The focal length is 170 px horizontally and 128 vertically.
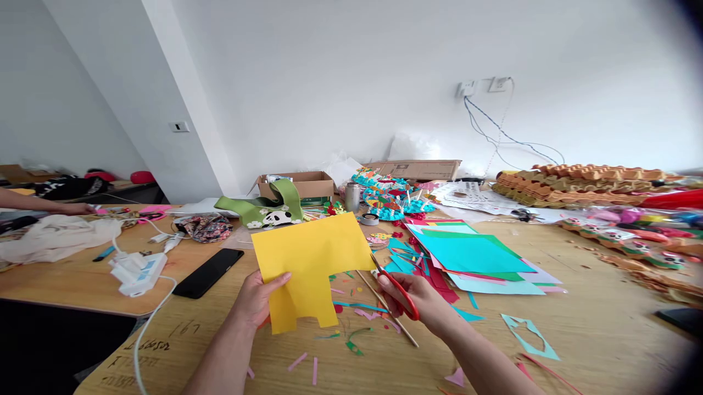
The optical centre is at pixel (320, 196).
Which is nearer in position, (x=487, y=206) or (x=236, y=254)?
(x=236, y=254)

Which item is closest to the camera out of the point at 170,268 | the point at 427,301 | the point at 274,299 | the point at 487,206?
the point at 427,301

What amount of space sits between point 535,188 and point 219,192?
1835 millimetres

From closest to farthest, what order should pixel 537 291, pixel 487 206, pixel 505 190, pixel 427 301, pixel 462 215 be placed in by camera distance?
pixel 427 301, pixel 537 291, pixel 462 215, pixel 487 206, pixel 505 190

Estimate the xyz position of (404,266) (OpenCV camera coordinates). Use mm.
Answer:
(217, 241, 445)

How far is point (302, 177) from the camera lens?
909 millimetres

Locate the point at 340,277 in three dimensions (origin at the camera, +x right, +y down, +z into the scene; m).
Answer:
(0.049, 0.264, 0.423)

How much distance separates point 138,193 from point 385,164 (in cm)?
205.9

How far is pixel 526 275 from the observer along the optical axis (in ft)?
1.311

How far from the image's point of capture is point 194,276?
0.440 m

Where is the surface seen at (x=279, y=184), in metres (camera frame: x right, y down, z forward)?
(-0.122, -0.048, 0.506)

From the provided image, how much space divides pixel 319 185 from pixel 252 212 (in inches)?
12.67

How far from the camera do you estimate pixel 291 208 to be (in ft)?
2.016

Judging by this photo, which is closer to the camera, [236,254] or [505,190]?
[236,254]

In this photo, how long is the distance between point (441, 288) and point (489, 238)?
1.051 ft

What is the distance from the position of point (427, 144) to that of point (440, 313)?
39.91 inches

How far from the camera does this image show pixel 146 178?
4.669ft

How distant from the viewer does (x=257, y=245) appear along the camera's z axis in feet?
1.092

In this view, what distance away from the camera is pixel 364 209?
0.792 meters

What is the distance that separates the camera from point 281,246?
1.097 feet

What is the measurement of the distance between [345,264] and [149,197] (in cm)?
204.3

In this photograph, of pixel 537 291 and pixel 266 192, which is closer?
pixel 537 291

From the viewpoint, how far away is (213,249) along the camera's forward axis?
1.803 feet
